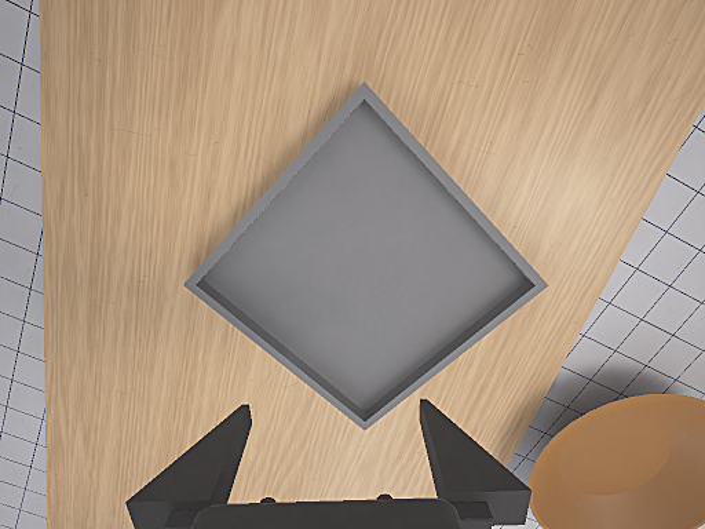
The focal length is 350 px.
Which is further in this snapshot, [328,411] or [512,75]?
[328,411]

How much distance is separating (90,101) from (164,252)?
0.090 meters

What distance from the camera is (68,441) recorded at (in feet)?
0.877

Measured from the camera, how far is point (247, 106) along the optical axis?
19.1 centimetres

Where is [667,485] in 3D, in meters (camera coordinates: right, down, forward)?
(0.235, 0.165, 0.262)

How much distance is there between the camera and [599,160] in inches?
7.75

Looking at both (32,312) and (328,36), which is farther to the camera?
(32,312)

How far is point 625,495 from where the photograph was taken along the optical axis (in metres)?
0.270

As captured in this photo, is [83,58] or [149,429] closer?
[83,58]

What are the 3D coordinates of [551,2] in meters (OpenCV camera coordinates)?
(0.098, -0.130, 0.173)

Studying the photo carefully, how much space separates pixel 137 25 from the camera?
179 mm

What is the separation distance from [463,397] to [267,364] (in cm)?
14.0

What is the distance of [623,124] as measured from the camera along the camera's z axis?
0.626ft

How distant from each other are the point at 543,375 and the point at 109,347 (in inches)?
11.78

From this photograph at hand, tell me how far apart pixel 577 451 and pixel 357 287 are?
0.682 ft

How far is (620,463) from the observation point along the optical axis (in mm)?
262

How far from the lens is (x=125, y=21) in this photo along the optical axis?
17.9 cm
